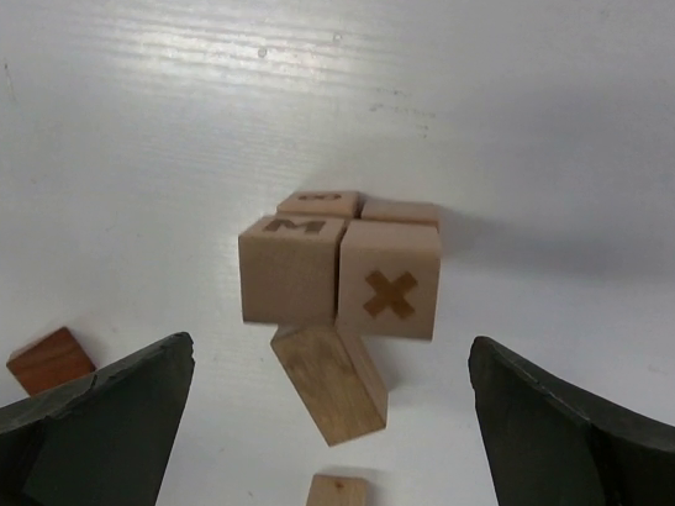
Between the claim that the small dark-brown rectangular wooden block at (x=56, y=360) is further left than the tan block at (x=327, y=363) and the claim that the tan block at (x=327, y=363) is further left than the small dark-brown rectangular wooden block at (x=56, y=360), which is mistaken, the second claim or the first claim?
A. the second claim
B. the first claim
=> A
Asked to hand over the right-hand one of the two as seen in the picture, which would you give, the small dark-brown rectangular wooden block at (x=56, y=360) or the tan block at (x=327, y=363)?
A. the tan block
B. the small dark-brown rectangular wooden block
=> A
